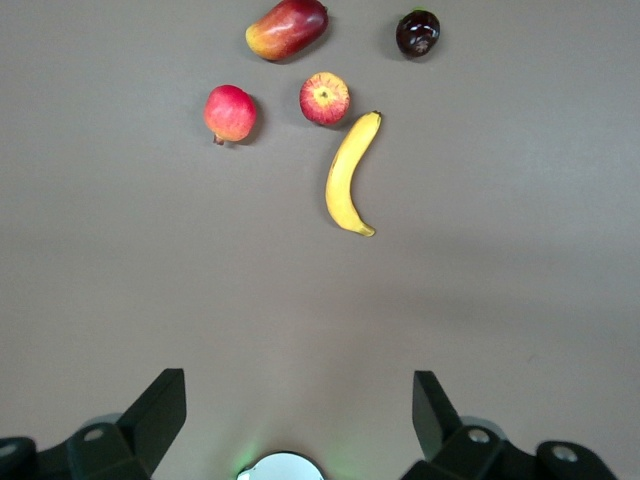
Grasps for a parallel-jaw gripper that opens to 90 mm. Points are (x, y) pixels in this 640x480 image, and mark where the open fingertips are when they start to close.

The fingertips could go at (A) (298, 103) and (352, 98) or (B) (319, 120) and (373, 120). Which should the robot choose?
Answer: A

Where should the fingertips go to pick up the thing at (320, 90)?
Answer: [[296, 112], [353, 90]]

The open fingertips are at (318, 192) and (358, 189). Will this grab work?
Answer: Yes

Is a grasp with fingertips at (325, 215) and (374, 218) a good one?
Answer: No

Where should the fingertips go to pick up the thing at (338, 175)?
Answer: [[321, 175], [360, 176]]

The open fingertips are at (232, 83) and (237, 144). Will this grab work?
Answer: Yes

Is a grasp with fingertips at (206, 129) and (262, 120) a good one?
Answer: Yes

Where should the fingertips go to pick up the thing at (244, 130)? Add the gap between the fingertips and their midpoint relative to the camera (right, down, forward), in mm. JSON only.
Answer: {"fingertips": [[225, 83], [234, 145]], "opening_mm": 90, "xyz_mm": [-140, -195, 582]}

